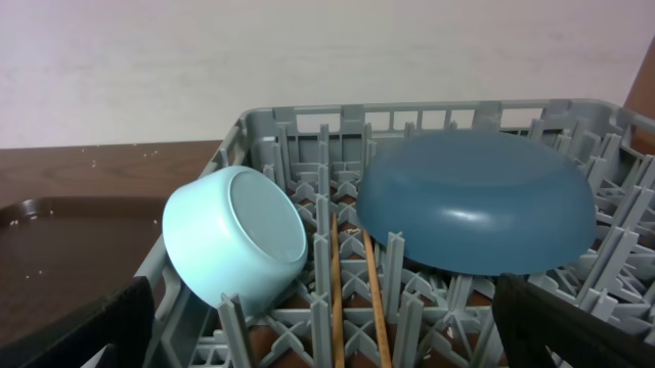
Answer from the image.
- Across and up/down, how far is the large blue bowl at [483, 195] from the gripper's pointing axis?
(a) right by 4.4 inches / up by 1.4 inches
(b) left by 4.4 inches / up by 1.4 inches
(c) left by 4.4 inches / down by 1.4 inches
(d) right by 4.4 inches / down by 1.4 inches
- d
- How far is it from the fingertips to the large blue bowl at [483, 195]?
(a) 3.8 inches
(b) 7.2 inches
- b
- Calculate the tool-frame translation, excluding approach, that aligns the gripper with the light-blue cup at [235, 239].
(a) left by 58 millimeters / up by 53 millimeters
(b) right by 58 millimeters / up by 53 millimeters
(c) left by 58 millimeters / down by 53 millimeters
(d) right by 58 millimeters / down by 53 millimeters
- c
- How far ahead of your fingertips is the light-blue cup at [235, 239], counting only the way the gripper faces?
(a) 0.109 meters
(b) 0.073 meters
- a
